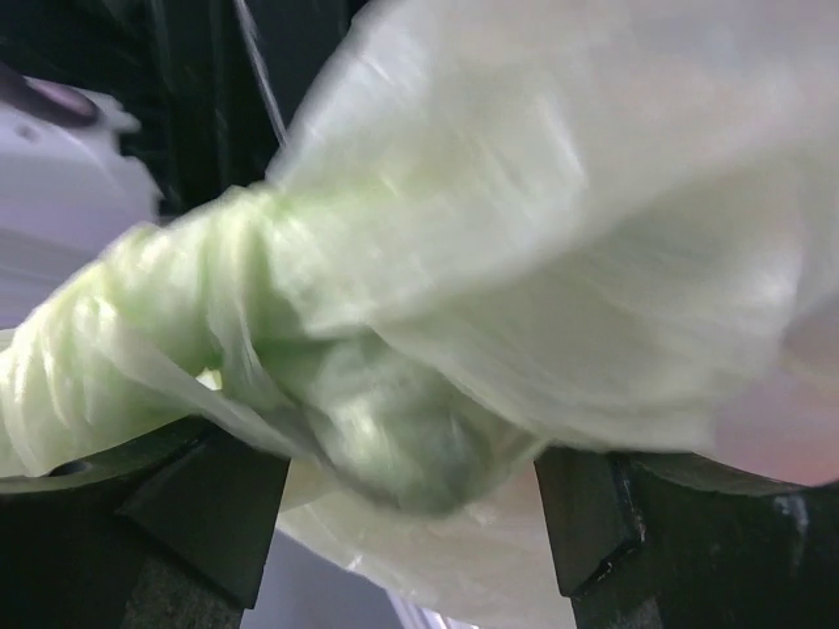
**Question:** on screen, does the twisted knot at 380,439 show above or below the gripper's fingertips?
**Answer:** Below

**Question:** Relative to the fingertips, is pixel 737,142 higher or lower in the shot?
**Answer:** Higher

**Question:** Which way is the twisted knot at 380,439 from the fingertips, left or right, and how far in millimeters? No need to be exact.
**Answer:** Left 3 millimeters

